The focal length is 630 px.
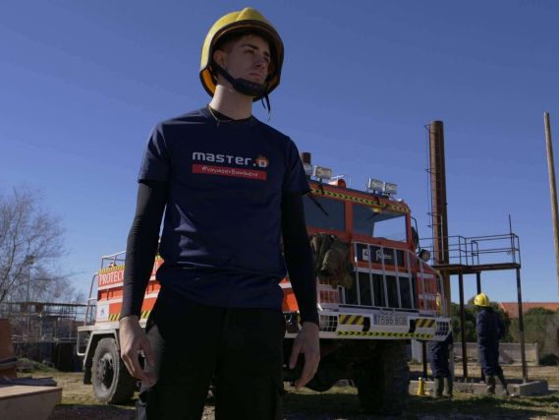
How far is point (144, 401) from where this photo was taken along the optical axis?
6.81 feet

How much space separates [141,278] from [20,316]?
25889mm

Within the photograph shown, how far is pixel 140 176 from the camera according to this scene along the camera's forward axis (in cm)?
229

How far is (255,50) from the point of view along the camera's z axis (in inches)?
97.4

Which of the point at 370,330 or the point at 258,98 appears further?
the point at 370,330

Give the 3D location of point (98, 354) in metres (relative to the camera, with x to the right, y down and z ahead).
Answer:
(-2.98, 2.38, 10.49)

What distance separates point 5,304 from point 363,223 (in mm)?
23885

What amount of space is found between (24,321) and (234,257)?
25357 mm

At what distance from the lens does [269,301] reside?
7.17ft

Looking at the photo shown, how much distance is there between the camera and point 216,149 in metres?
2.30

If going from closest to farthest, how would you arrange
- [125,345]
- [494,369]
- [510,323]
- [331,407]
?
1. [125,345]
2. [331,407]
3. [494,369]
4. [510,323]

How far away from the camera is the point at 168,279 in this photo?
7.16 feet

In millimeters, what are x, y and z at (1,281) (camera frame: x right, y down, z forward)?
(-13046, 3365, 29988)

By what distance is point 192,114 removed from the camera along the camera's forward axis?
241 cm

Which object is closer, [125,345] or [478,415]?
[125,345]

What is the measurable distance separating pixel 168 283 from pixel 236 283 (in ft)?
0.78

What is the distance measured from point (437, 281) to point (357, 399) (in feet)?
9.29

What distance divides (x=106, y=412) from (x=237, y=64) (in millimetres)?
7576

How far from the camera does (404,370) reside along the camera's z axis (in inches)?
360

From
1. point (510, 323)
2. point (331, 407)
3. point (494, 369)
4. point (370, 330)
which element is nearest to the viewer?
point (370, 330)

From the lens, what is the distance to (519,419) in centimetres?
889

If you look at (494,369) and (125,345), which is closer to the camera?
(125,345)

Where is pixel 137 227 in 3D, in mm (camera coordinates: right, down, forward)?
(-503, 62, 2248)
